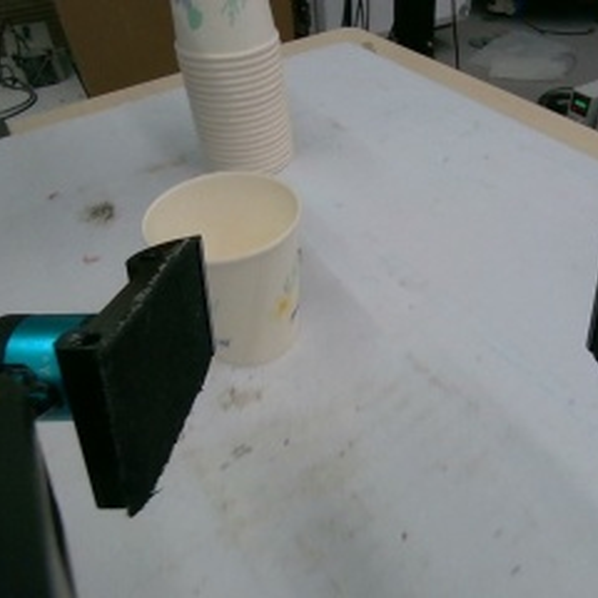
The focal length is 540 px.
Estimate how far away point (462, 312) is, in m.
0.309
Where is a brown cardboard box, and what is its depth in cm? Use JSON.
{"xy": [118, 31], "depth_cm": 165.8}
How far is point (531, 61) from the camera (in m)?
2.206
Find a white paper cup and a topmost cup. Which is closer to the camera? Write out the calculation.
White paper cup: at (235, 208), depth ≈ 27.9 cm
Topmost cup: at (220, 26), depth ≈ 34.1 cm
Comparison: 27.9 < 34.1
Answer: white paper cup
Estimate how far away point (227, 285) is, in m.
0.238
